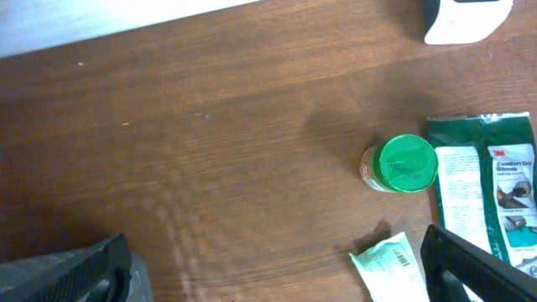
With respect to the gripper tips, the lateral displacement of the pale green printed packet at pixel <387, 264> is one hundred forty-eight millimetres to the right.
The remaining forward travel before the fingers are even with the pale green printed packet at pixel <387, 264> is one hundred seventy-one millimetres.
